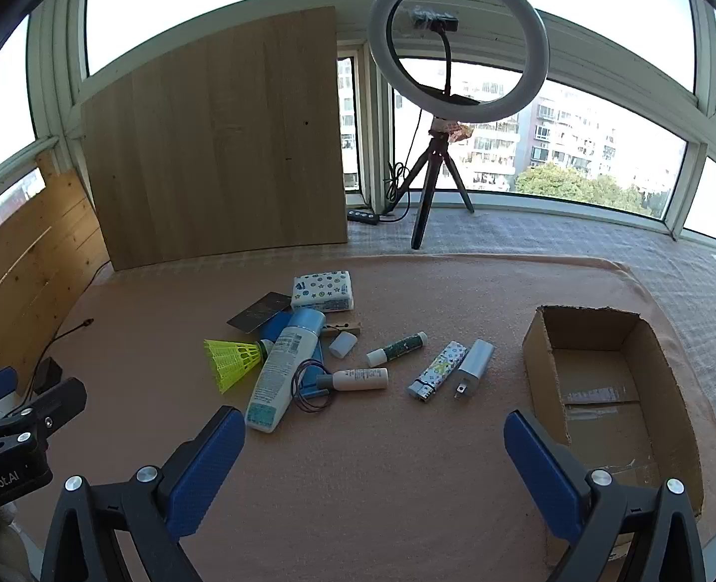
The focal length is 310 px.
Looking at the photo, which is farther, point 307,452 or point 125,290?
point 125,290

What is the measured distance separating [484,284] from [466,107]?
265 mm

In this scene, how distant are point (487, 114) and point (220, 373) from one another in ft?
1.543

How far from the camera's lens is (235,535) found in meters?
0.191

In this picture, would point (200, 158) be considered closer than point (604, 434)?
No

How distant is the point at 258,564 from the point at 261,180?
1.671ft

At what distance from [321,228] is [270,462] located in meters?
0.371

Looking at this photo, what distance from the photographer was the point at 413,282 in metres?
0.428

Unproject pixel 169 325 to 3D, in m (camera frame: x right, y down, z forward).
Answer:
(-0.285, 0.045, 0.401)

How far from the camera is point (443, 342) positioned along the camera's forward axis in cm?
34.3

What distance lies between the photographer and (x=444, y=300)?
1.296ft

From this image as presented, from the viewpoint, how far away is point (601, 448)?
8.22 inches

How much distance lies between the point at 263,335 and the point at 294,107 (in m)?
0.340

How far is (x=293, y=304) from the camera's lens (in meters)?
0.378

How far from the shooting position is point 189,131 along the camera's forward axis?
16.53 inches

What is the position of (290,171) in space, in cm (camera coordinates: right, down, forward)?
(-10.8, -19.3, 46.1)

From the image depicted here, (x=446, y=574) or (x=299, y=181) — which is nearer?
(x=446, y=574)

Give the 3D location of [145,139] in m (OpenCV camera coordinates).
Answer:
(-0.391, -0.289, 0.419)

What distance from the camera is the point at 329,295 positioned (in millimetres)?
378

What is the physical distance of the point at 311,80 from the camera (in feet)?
1.270

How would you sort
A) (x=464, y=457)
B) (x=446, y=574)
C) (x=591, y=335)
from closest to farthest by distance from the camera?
1. (x=446, y=574)
2. (x=464, y=457)
3. (x=591, y=335)

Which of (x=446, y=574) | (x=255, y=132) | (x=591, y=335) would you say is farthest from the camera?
(x=255, y=132)

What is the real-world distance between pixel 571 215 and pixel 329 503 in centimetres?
74.0
